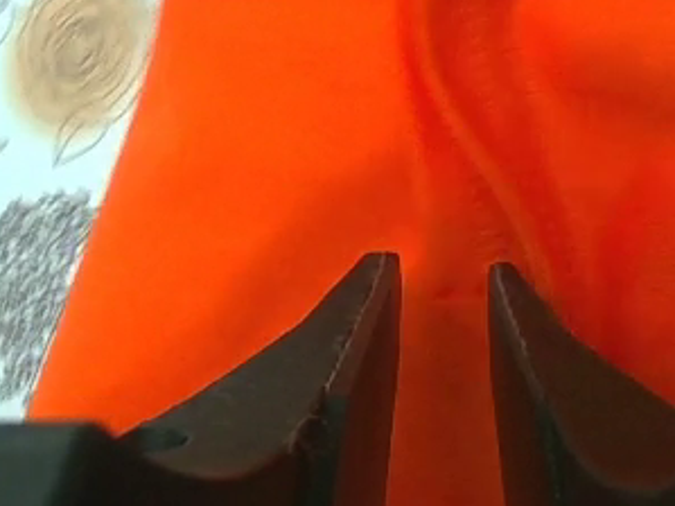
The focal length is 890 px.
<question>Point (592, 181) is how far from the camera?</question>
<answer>The depth is 13.9 cm.</answer>
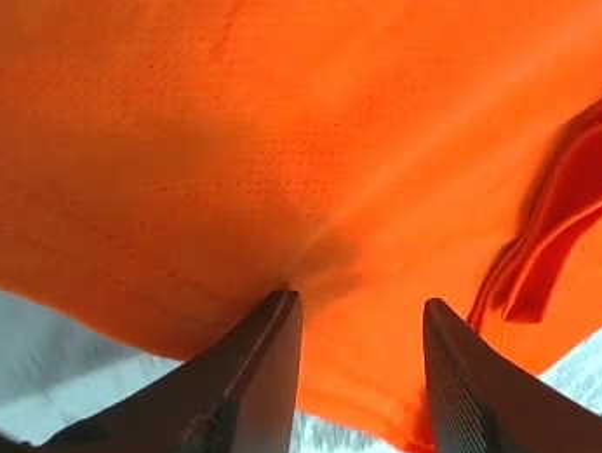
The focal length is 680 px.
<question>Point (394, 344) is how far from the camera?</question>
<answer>The depth is 17.9 cm.</answer>
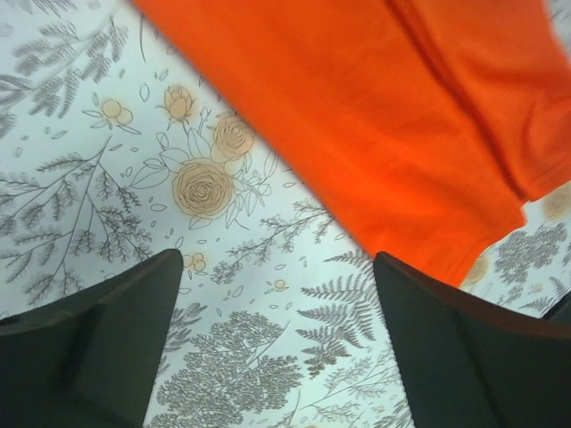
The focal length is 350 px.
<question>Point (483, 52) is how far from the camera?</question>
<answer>The depth is 24.9 cm.</answer>
